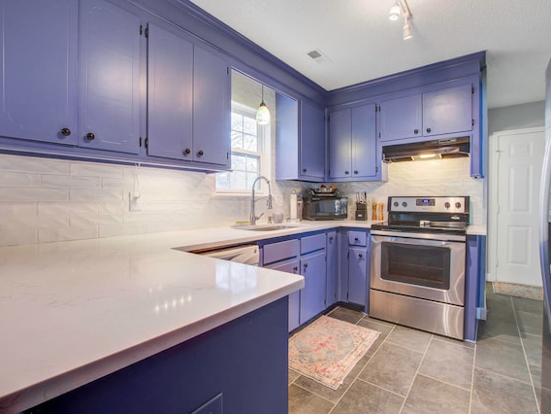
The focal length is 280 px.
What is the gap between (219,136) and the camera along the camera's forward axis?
212 centimetres

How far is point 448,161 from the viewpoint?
3.06 meters

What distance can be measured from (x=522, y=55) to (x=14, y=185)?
4.08 m

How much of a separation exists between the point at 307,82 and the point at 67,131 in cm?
250

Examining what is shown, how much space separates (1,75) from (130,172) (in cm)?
82

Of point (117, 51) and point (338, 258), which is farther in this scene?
point (338, 258)

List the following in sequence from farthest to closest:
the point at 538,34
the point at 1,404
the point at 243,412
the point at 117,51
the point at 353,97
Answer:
the point at 353,97 > the point at 538,34 > the point at 117,51 > the point at 243,412 > the point at 1,404

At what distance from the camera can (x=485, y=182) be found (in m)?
2.82

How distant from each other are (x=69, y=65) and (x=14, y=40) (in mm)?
209

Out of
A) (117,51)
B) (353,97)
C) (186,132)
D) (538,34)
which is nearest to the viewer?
(117,51)

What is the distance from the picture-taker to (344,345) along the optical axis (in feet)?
7.43

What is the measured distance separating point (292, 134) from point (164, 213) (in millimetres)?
1711

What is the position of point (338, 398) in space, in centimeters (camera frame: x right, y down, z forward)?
(37, 114, 168)

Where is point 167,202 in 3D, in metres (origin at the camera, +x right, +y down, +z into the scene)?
(-0.83, -0.03, 2.10)

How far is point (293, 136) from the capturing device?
10.3ft

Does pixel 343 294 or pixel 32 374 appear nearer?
pixel 32 374

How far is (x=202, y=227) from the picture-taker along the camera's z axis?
236 centimetres

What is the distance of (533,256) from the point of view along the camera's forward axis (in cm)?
383

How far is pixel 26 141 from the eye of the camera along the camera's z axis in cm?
123

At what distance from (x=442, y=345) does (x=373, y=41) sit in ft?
8.46

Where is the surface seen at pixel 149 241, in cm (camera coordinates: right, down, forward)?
(-75, 20, 163)

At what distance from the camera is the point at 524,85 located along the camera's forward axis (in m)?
3.33

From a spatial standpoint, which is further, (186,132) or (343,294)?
(343,294)
